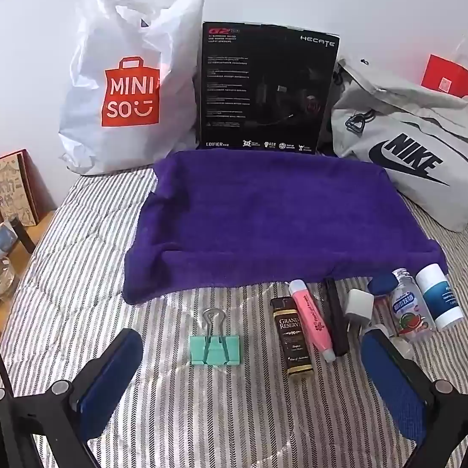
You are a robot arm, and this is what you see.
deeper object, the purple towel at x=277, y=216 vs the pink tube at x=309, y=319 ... the purple towel
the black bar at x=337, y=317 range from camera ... 23 cm
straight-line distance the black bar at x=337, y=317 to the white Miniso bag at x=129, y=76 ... 38 cm
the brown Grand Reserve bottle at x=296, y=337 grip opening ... 2 cm
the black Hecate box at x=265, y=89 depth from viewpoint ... 35 cm
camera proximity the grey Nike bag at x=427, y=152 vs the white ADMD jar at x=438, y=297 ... the white ADMD jar
